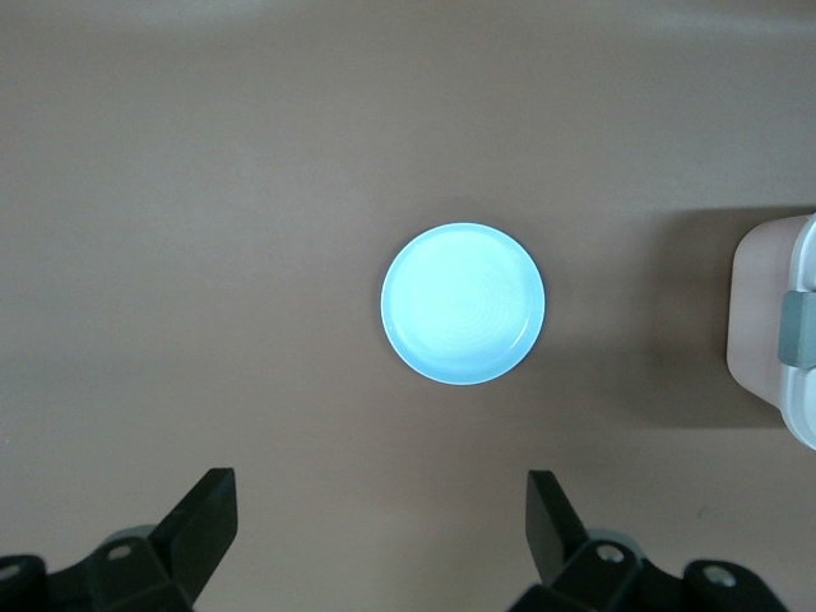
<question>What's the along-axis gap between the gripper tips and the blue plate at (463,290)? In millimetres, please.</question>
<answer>~415 mm.</answer>
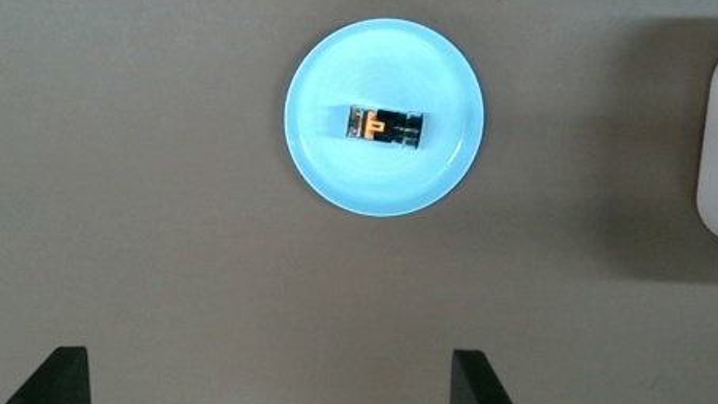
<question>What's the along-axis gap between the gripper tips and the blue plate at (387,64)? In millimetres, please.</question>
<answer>~427 mm.</answer>
